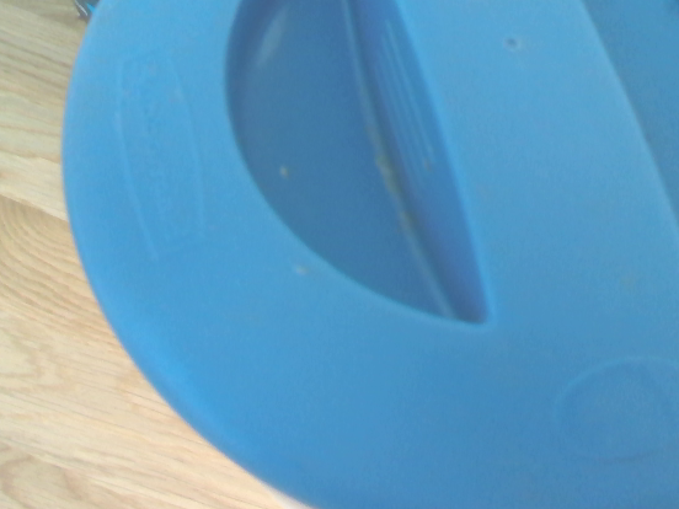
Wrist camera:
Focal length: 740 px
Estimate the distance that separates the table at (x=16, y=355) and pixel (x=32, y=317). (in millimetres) Around 18 millimetres
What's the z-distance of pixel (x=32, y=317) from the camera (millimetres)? Around 347 millimetres
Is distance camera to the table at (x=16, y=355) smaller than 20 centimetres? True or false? False
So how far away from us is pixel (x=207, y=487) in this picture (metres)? Around 0.319 metres
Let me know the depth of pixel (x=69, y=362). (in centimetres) Around 34.0 centimetres
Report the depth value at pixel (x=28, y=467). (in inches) Around 12.6 inches
